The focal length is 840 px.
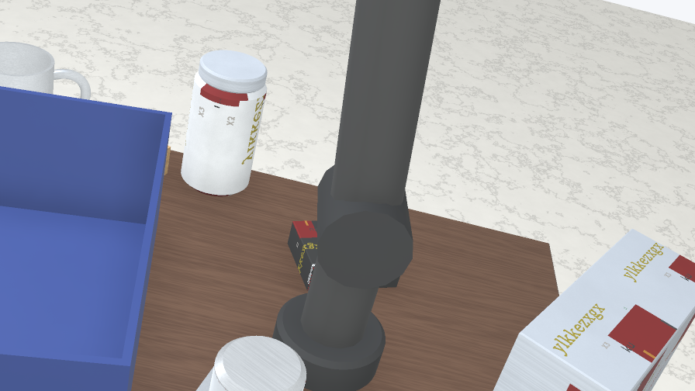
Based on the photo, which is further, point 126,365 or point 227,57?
point 227,57

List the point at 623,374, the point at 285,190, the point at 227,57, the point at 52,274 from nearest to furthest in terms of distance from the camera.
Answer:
the point at 623,374
the point at 52,274
the point at 227,57
the point at 285,190

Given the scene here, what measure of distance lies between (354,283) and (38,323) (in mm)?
248

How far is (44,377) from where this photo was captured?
0.473m

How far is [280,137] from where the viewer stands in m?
2.744

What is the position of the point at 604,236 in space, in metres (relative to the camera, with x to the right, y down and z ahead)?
(0.820, 0.130, 2.691)

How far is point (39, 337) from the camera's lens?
633 millimetres

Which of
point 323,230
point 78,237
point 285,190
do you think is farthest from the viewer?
point 285,190

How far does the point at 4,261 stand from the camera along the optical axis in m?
0.694

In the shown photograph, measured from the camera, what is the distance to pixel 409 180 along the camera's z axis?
270.5cm

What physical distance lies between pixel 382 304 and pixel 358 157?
0.779 feet

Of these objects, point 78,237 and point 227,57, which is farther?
point 227,57

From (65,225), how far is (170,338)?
0.534ft

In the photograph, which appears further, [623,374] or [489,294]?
[489,294]

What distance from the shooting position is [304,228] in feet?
2.576

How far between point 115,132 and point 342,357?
0.902ft

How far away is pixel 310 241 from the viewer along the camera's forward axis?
2.527ft

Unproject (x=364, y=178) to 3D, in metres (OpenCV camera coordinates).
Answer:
(0.011, -0.011, 0.568)

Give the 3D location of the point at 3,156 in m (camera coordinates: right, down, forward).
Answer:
(-0.295, -0.034, 0.724)

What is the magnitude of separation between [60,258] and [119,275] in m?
0.051

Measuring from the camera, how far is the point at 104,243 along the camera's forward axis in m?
0.741

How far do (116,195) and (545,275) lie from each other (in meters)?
0.431

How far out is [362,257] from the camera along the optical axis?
0.589m
